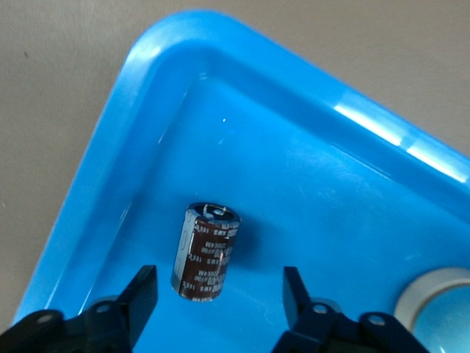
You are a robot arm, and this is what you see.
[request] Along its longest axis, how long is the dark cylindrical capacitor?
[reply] Best guess, 52 mm.
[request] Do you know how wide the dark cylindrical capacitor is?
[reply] It's about 27 mm across.
